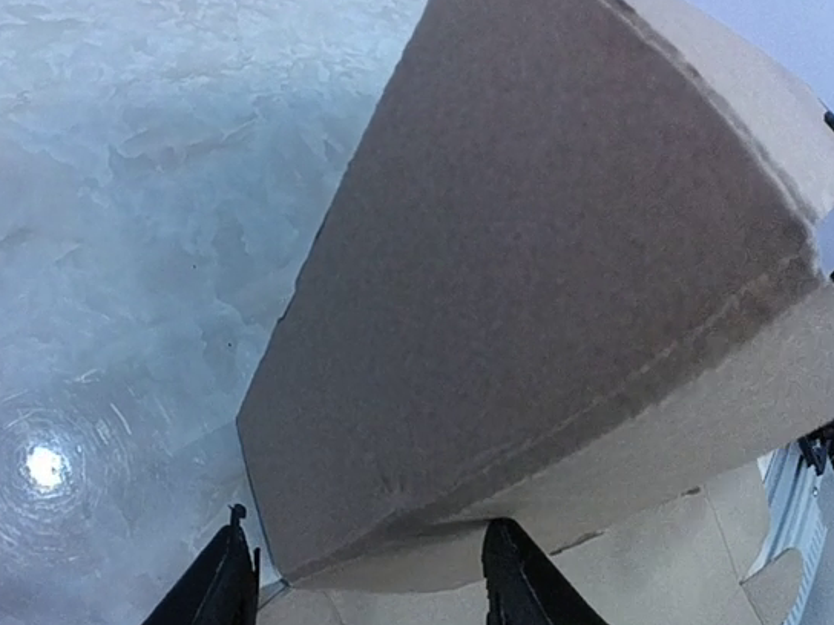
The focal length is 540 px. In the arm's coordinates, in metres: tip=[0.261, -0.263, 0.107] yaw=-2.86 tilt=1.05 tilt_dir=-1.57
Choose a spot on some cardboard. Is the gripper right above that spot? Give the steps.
Cardboard: pixel (566, 308)
Going straight down, the gripper lands at: (249, 552)
Offset right in the picture ≈ -0.002 m
Offset up in the picture ≈ 0.023 m
Picture right, in the arm's axes = (cos(yaw), sin(yaw)) = (cos(-2.86), sin(-2.86)) = (-0.961, -0.278)
Picture up, in the arm's axes = (-sin(yaw), cos(yaw)) = (0.278, -0.961)
Move = offset right * picture right + offset up * picture up = -0.002 * (-0.961, -0.278) + 0.023 * (0.278, -0.961) = (0.008, -0.022) m
Goal = tip + move = (0.261, -0.263) + (0.008, -0.022) = (0.269, -0.285) m
Distance to move = sqrt(0.008^2 + (-0.022)^2) = 0.023 m
Lined up (within 0.02 m)? 0.023 >= 0.02, so no
